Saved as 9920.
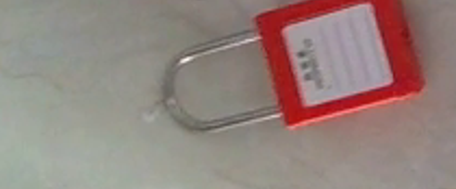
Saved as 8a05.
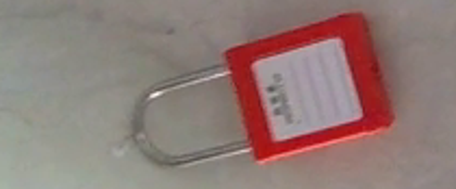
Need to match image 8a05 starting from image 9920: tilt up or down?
up

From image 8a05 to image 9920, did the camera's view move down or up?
down

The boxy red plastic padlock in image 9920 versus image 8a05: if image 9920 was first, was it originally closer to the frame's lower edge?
no

